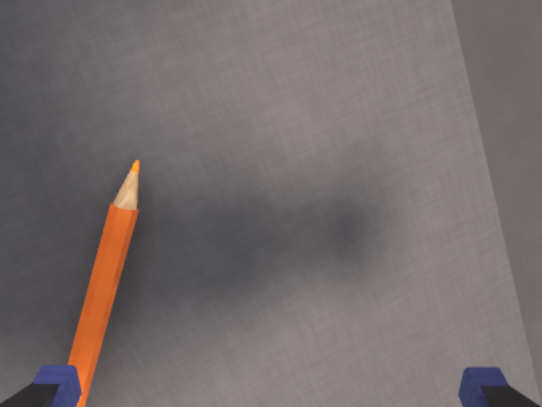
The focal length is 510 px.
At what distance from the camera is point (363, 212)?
6.68 inches

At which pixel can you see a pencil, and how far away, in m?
[102,293], 0.143 m

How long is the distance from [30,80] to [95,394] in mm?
95

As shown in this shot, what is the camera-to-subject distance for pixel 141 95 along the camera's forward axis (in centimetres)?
14.0

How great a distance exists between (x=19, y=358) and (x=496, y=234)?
0.166 meters

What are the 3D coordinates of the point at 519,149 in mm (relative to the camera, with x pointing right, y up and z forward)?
(90, 19, 184)

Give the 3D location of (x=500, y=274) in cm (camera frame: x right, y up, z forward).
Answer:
(8.7, -2.7, 19.4)

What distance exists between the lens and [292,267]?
16.7 cm

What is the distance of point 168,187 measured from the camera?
148 mm

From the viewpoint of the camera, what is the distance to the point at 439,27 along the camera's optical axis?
0.529 ft

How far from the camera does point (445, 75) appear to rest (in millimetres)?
166

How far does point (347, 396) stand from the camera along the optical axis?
187mm

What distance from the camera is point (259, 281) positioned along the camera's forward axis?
0.165m

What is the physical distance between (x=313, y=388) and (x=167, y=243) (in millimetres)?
77

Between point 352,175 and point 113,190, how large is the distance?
7.5 cm
